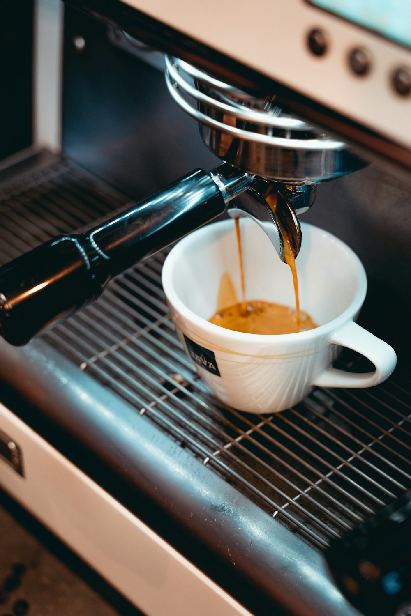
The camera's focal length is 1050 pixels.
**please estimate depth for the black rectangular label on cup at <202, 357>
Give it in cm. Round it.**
45 cm

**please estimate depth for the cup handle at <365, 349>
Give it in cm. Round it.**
42 cm

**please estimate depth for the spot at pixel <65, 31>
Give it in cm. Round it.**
60 cm

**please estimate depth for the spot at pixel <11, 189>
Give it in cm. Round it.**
60 cm

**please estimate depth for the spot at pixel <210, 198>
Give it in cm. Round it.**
40 cm

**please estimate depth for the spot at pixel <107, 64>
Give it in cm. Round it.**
58 cm

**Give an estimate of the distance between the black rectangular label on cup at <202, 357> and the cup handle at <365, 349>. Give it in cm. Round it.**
7 cm

